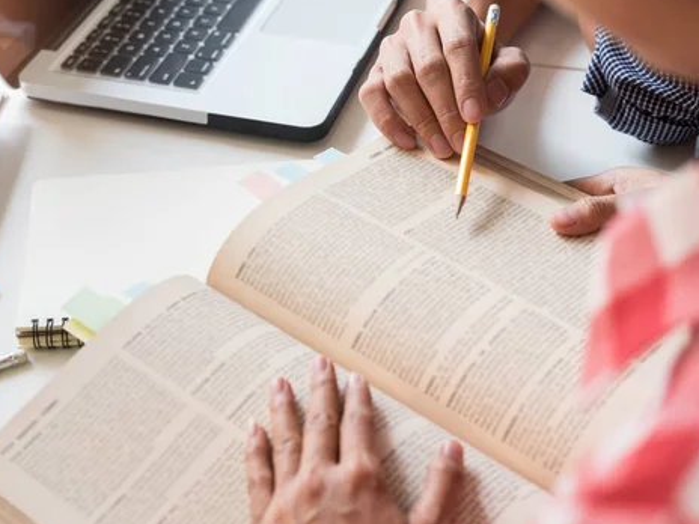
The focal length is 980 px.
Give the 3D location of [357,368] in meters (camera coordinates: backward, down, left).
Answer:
(-0.69, 0.07, -0.01)

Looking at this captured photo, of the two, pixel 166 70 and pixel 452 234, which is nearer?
pixel 452 234

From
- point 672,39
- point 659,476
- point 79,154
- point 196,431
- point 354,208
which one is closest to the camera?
point 659,476

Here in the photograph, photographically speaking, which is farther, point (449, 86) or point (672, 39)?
point (449, 86)

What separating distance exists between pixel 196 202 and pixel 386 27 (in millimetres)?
304

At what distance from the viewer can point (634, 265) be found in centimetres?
39

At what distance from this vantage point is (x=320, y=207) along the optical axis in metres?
0.77

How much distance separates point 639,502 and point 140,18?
836mm

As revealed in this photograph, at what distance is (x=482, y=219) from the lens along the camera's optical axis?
764 mm

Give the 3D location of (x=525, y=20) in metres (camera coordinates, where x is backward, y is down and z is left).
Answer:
(-1.03, -0.25, -0.18)

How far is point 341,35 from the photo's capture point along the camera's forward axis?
3.27 feet

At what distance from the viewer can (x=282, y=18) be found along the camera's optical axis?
1.02 metres

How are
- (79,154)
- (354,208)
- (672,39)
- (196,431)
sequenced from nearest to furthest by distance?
1. (672,39)
2. (196,431)
3. (354,208)
4. (79,154)

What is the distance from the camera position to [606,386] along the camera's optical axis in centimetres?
63

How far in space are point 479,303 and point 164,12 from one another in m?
0.54

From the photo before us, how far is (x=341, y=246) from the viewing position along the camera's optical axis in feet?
2.42

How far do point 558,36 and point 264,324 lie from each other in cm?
50

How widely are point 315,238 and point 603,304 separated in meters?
0.37

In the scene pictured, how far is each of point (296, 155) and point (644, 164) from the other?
31 cm

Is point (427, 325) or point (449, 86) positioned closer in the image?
point (427, 325)

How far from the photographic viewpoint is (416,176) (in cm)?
81

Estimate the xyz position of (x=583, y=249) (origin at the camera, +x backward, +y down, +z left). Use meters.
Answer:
(-0.74, -0.01, -0.18)

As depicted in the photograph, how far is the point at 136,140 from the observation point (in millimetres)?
933
